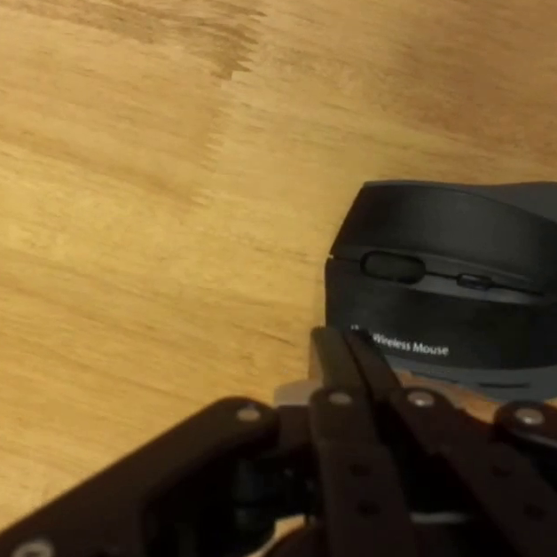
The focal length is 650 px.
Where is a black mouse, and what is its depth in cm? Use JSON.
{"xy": [498, 283], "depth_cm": 18.2}
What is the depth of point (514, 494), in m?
0.092
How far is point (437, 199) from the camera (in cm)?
18.9
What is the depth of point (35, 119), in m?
0.232
